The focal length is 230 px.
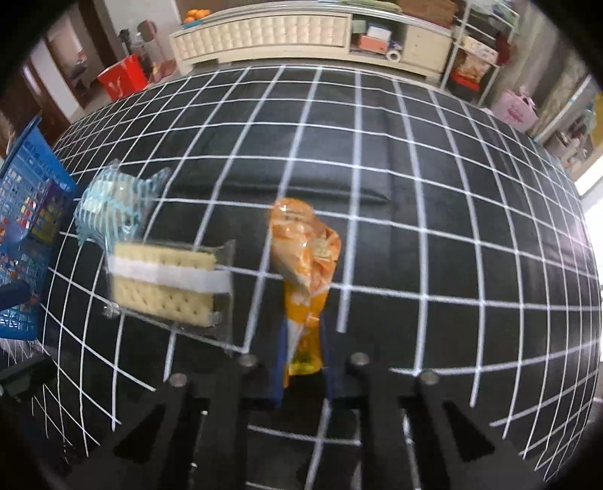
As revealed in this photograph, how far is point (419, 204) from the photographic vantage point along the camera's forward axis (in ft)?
0.475

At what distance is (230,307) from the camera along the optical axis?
12.5 cm

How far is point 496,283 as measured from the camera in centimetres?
12.1

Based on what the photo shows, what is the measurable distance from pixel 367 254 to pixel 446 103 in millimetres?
244

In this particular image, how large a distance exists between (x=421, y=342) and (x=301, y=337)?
0.070 metres

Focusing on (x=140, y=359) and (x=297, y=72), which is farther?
(x=297, y=72)

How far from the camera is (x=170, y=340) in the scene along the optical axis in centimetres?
11.7

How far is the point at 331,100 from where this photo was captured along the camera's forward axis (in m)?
0.192

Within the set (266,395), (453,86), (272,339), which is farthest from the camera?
(453,86)

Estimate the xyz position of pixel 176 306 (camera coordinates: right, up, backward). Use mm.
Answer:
(-65, -26, -106)

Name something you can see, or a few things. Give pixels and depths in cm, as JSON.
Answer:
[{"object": "cracker tray", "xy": [170, 283], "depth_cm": 10.6}]

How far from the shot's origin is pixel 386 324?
11.8 centimetres

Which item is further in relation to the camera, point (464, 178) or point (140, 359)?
point (464, 178)

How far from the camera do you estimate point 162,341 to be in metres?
0.117

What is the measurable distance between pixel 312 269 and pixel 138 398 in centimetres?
14.4

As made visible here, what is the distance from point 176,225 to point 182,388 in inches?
4.64

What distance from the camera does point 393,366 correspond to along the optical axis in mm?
110

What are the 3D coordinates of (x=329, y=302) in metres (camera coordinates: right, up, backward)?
(0.015, -0.025, -0.124)
